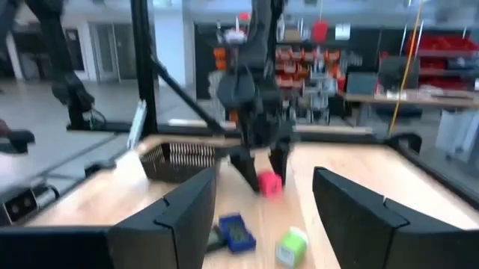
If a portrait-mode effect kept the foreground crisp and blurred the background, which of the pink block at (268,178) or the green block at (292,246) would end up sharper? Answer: The green block
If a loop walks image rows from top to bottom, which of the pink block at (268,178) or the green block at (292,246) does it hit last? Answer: The green block
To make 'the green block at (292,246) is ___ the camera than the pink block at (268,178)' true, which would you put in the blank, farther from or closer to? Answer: Closer to
